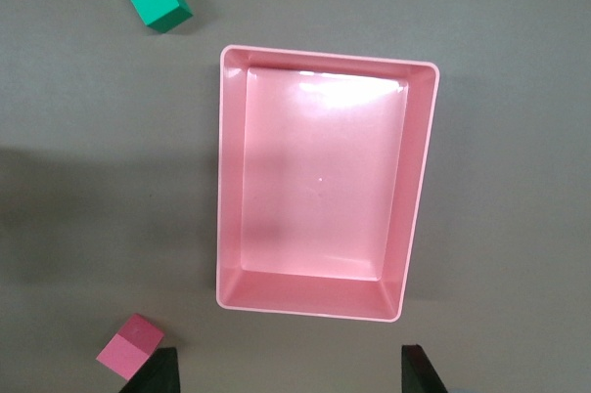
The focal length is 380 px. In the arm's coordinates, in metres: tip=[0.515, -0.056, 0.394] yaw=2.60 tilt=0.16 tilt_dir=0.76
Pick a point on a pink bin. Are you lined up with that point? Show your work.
Pink bin: pixel (323, 300)
Going straight down, the gripper lands at: (316, 181)
Offset right in the picture ≈ 0.010 m
Offset up in the picture ≈ -0.158 m
Picture right, in the arm's axes = (cos(yaw), sin(yaw)) = (cos(2.60), sin(2.60)) = (-0.857, 0.516)
Picture up, in the arm's axes = (-sin(yaw), cos(yaw)) = (-0.516, -0.857)
Move = offset right * picture right + offset up * picture up = 0.010 * (-0.857, 0.516) + (-0.158) * (-0.516, -0.857) = (0.073, 0.141) m
New position = tip + move = (0.515, -0.056) + (0.073, 0.141) = (0.588, 0.085) m
Distance to move = sqrt(0.073^2 + 0.141^2) = 0.159 m
Lined up (within 0.02 m)? 0.159 >= 0.02, so no
